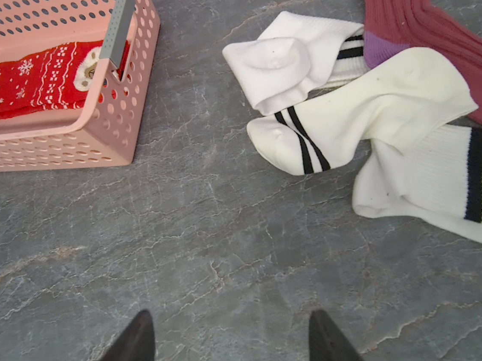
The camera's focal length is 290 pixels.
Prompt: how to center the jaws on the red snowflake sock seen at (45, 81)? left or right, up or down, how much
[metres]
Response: left: 0.218m, then up: 0.020m

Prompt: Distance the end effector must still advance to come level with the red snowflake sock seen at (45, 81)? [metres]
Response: 0.280m

